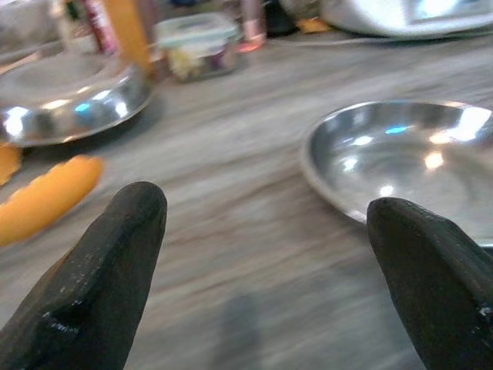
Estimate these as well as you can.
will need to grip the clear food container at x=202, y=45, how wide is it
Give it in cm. My estimate is 9.3 centimeters.
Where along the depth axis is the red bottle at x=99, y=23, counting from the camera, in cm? Roughly 36.6 centimeters.
